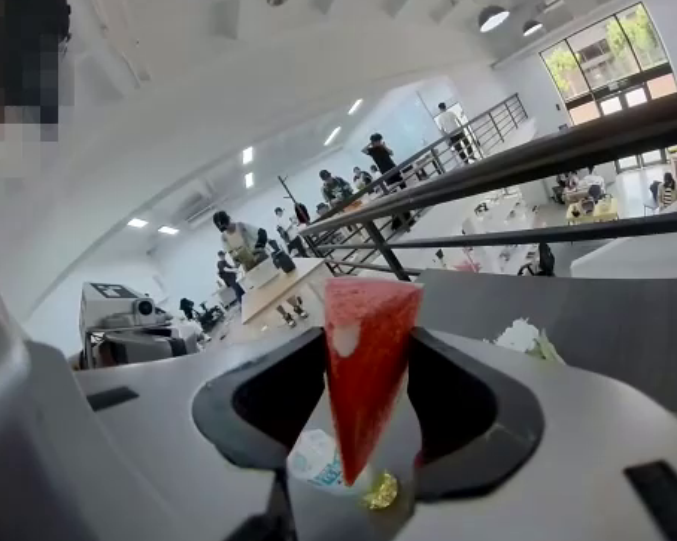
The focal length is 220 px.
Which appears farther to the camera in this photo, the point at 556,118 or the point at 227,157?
the point at 556,118

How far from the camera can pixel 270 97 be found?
7.000 feet

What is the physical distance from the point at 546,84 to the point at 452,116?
3240mm

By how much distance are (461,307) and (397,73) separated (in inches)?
152.73

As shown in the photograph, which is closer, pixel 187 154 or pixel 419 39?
pixel 187 154

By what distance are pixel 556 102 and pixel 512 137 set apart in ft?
7.03

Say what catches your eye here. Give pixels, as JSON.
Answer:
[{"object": "slice", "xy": [370, 334]}]

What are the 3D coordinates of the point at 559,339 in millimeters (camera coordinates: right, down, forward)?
(401, 150, 311)

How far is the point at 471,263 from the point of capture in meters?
3.81

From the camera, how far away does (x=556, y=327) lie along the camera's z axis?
32.9cm

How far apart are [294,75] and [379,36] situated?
1.85 m

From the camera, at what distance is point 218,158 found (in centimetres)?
207.9

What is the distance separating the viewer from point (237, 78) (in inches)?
76.54

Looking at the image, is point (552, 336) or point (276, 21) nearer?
point (552, 336)

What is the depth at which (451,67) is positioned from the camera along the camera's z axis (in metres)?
3.05

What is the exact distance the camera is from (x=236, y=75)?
1929mm

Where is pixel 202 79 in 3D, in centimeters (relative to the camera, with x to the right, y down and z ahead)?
(-161.7, -201.9, 180.2)

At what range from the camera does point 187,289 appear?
6.36 m
